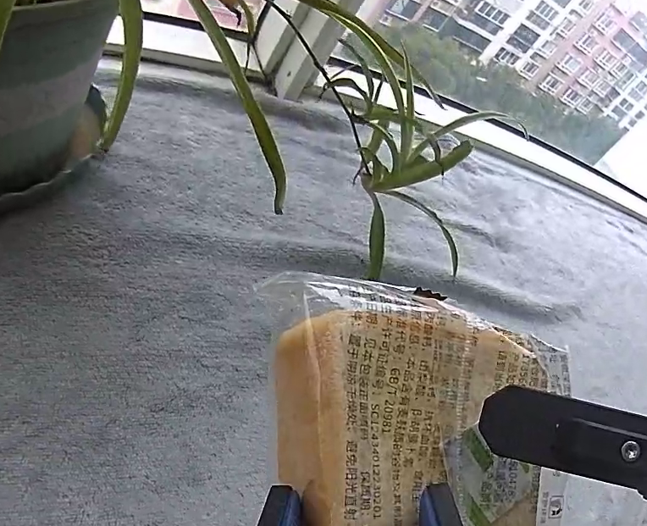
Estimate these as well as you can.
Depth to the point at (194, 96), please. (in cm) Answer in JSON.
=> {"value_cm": 37.1}
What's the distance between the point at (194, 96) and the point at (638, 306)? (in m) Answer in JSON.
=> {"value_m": 0.510}
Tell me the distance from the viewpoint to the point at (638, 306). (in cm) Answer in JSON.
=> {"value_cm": 52.2}
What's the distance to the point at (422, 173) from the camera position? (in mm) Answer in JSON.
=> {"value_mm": 285}
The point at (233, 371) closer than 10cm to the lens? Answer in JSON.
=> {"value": false}
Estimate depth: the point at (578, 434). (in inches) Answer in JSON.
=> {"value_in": 4.0}
